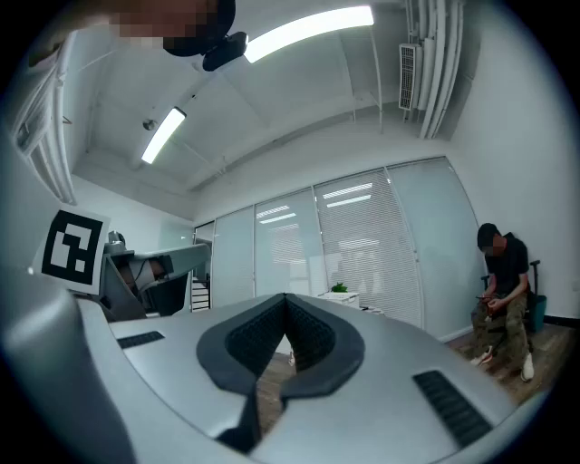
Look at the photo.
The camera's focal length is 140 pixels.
Looking through the camera, point x=310, y=254 is about 1.79 metres away.
Of point x=314, y=263 and point x=195, y=189, the one with the larger depth is point x=195, y=189.
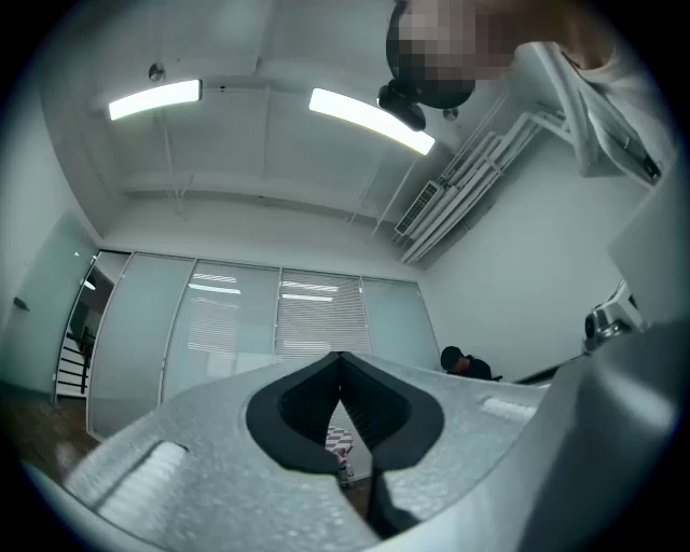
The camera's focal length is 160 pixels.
Looking through the camera, point x=466, y=174 is about 1.72 metres away.
Of point x=247, y=333 and point x=447, y=208, the one with the larger depth is point x=447, y=208.
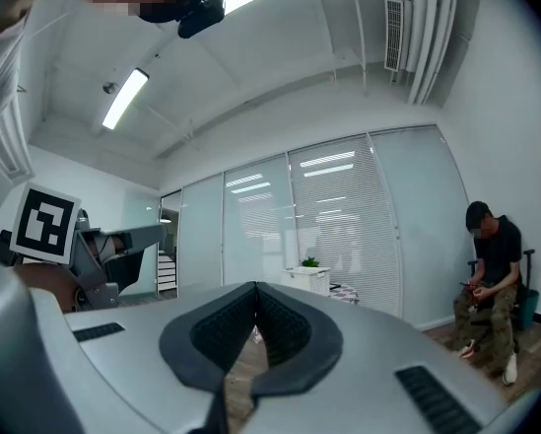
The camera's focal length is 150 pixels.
Looking through the camera, point x=255, y=154 is about 2.20 metres away.
Of point x=367, y=161 and point x=194, y=142, the one with the larger depth is point x=194, y=142.
